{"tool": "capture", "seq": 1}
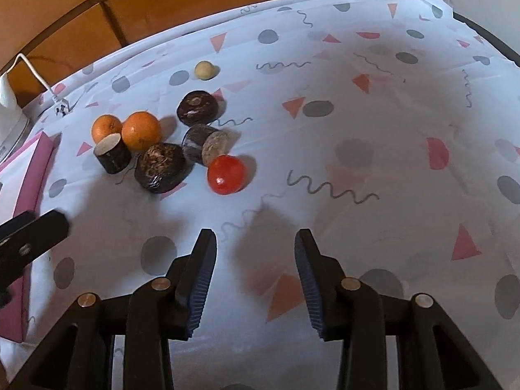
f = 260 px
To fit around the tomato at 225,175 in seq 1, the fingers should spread 3 cm.
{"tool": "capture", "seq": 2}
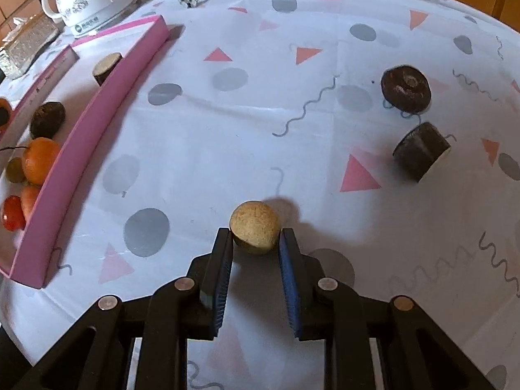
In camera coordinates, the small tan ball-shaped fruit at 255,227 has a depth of 11 cm.
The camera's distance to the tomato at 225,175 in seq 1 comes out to 18 cm.
